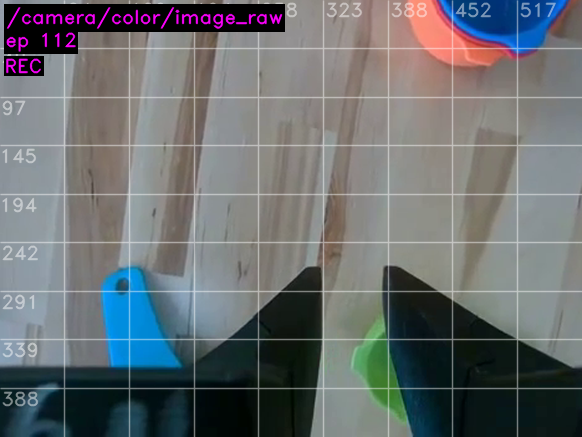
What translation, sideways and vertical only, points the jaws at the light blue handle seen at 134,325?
12.8 cm left and 9.7 cm down
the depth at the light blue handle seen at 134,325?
roughly 25.5 cm
